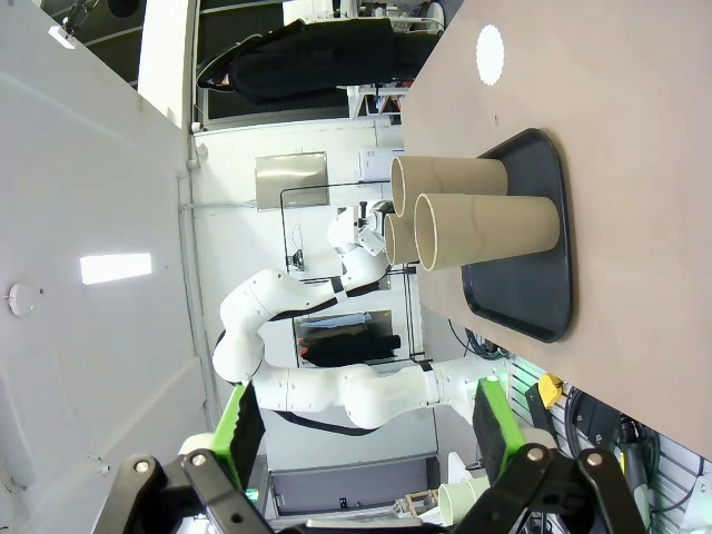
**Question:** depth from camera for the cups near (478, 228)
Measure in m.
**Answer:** about 0.41 m

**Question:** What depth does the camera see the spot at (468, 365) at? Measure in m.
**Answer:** about 0.96 m

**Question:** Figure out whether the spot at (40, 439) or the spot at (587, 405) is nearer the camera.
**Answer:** the spot at (587, 405)

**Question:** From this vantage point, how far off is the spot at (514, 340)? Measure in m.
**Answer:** about 0.57 m

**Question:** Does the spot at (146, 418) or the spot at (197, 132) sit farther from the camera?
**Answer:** the spot at (197, 132)

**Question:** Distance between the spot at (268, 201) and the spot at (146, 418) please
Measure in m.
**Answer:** about 2.70 m

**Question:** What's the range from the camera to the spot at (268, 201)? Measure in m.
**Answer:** about 4.52 m

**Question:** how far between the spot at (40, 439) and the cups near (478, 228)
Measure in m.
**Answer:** about 2.34 m

